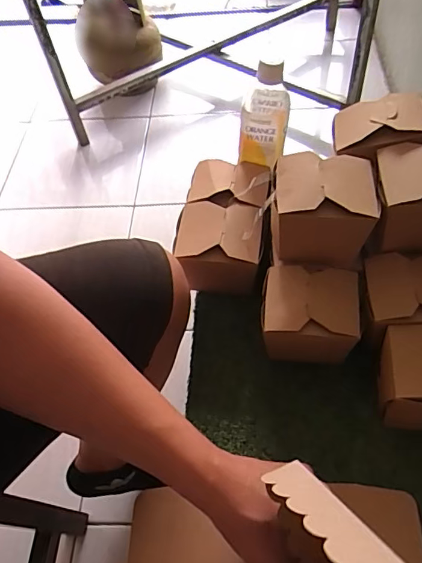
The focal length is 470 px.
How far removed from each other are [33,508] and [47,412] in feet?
1.36

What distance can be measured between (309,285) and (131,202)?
3.253 ft

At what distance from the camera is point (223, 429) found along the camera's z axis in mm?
501

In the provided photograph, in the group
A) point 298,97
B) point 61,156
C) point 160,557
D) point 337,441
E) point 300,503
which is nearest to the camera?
point 300,503

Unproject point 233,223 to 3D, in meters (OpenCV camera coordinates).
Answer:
(0.027, -0.069, 0.557)

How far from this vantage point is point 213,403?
0.51 metres

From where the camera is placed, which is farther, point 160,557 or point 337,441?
point 337,441

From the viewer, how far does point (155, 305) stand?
0.47m

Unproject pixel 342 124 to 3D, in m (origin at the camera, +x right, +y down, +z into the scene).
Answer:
(0.148, -0.176, 0.530)

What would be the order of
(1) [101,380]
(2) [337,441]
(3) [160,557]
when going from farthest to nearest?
(2) [337,441] → (3) [160,557] → (1) [101,380]

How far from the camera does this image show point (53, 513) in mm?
736

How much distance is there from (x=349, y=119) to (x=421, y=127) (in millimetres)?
83

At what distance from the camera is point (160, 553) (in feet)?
1.42

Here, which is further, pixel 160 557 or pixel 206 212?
pixel 206 212

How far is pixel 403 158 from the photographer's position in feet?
1.55

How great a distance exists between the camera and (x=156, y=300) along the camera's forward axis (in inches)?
18.57

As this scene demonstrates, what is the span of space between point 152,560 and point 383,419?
10.32 inches

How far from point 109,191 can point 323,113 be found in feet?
2.44

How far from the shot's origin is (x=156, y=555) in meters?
0.43

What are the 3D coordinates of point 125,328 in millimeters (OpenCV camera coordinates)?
(-86, 48, 475)

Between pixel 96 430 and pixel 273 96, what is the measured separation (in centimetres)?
46.5

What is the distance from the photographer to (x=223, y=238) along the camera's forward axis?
538 millimetres

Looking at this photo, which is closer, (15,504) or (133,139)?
(15,504)
